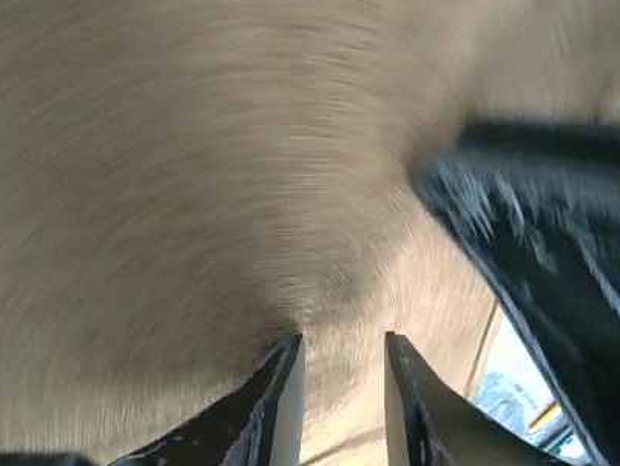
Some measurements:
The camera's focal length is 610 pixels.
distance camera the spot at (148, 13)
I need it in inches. 3.7
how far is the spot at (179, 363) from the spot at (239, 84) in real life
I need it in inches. 2.4
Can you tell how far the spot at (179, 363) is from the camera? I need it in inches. 5.1
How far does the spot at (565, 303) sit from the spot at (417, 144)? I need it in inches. 2.0
